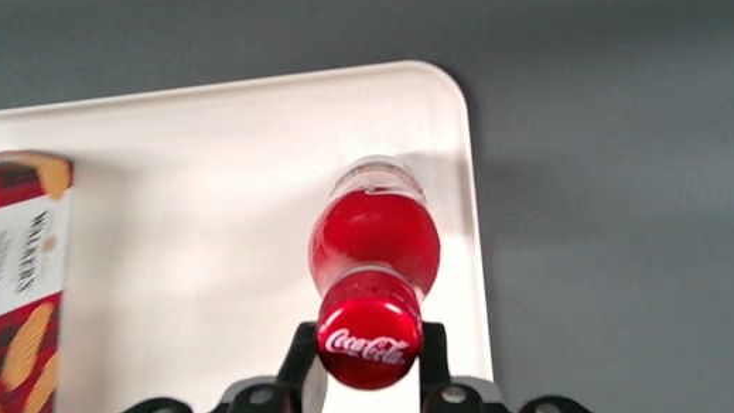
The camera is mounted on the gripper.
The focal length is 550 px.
Would you say the tray or the bottle is farther from the camera?
(A) the tray (B) the bottle
=> (A)
For my lab report, what is the width of the cap?
(A) 2.5 centimetres (B) 9.6 centimetres (C) 4.9 centimetres (D) 1.3 centimetres
=> (A)
